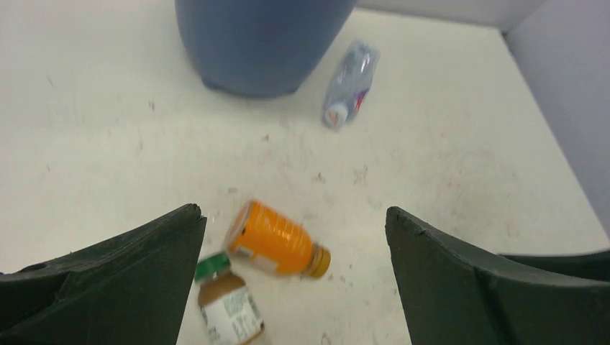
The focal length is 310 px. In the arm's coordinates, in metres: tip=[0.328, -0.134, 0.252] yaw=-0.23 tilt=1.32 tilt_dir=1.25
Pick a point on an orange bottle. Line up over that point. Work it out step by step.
Orange bottle: at (267, 238)
Where the gripper would land: (232, 267)
Offset right in the picture: about 0.031 m
Offset up in the picture: about 0.029 m
Picture right, in the arm's axes = (cos(yaw), sin(yaw)) = (cos(-0.23), sin(-0.23)) = (0.974, -0.228)
Picture up, in the arm's axes = (-sin(yaw), cos(yaw)) = (0.228, 0.974)
Move = offset right * picture right + offset up * picture up = 0.031 * (0.974, -0.228) + 0.029 * (0.228, 0.974) = (0.037, 0.021) m
New position = tip + move = (0.328, -0.134) + (0.037, 0.021) = (0.365, -0.113) m
Length of the move = sqrt(0.037^2 + 0.021^2) = 0.043 m
Lined up before the move (within 0.02 m)? 0.043 >= 0.02, so no
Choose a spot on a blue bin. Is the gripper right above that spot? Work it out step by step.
Blue bin: at (257, 41)
Where the gripper would land: (232, 267)
Offset right in the picture: about -0.011 m (as if seen from straight overhead; perspective puts the point's pixel right of the landing spot)
Offset up in the picture: about 0.220 m
Picture right, in the arm's axes = (cos(yaw), sin(yaw)) = (cos(-0.23), sin(-0.23)) = (0.974, -0.228)
Picture up, in the arm's axes = (-sin(yaw), cos(yaw)) = (0.228, 0.974)
Move = offset right * picture right + offset up * picture up = -0.011 * (0.974, -0.228) + 0.220 * (0.228, 0.974) = (0.039, 0.217) m
New position = tip + move = (0.328, -0.134) + (0.039, 0.217) = (0.367, 0.083) m
Length of the move = sqrt(0.039^2 + 0.217^2) = 0.220 m
Lined up (within 0.02 m)? 0.220 >= 0.02, so no
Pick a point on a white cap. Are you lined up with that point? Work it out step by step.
White cap: at (335, 114)
Where the gripper would land: (232, 267)
Offset right in the picture: about 0.126 m
Offset up in the picture: about 0.225 m
Picture right, in the arm's axes = (cos(yaw), sin(yaw)) = (cos(-0.23), sin(-0.23)) = (0.974, -0.228)
Picture up, in the arm's axes = (-sin(yaw), cos(yaw)) = (0.228, 0.974)
Move = offset right * picture right + offset up * picture up = 0.126 * (0.974, -0.228) + 0.225 * (0.228, 0.974) = (0.174, 0.190) m
New position = tip + move = (0.328, -0.134) + (0.174, 0.190) = (0.502, 0.056) m
Length of the move = sqrt(0.174^2 + 0.190^2) = 0.258 m
Lined up (within 0.02 m)? 0.258 >= 0.02, so no
